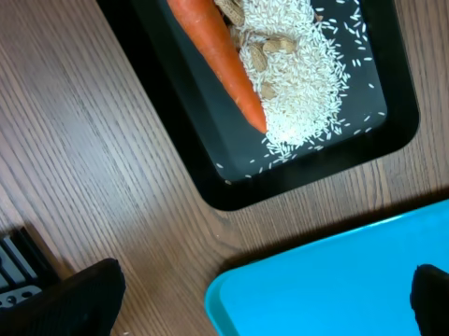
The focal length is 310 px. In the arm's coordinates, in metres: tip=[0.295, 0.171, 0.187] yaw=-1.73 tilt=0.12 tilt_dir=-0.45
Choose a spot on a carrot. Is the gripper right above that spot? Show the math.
Carrot: pixel (197, 15)
Where the gripper would land: (261, 134)
Gap right in the image: about -0.046 m
Gap up in the image: about 0.094 m
Image right, in the arm's axes = (cos(yaw), sin(yaw)) = (cos(-1.73), sin(-1.73)) = (-0.159, -0.987)
Image up, in the arm's axes = (-sin(yaw), cos(yaw)) = (0.987, -0.159)
Move = gap right * image right + gap up * image up = -0.046 * (-0.159, -0.987) + 0.094 * (0.987, -0.159) = (0.100, 0.030) m
New position = tip + move = (0.295, 0.171) + (0.100, 0.030) = (0.395, 0.201) m
Length of the move = sqrt(0.100^2 + 0.030^2) = 0.104 m
Lined up (within 0.02 m)? 0.104 >= 0.02, so no
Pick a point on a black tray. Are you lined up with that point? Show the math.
Black tray: pixel (194, 104)
Where the gripper would land: (261, 134)
Gap right in the image: about -0.059 m
Gap up in the image: about 0.026 m
Image right, in the arm's axes = (cos(yaw), sin(yaw)) = (cos(-1.73), sin(-1.73)) = (-0.159, -0.987)
Image up, in the arm's axes = (-sin(yaw), cos(yaw)) = (0.987, -0.159)
Move = gap right * image right + gap up * image up = -0.059 * (-0.159, -0.987) + 0.026 * (0.987, -0.159) = (0.035, 0.054) m
New position = tip + move = (0.295, 0.171) + (0.035, 0.054) = (0.330, 0.225) m
Length of the move = sqrt(0.035^2 + 0.054^2) = 0.064 m
Lined up (within 0.02 m)? 0.064 >= 0.02, so no
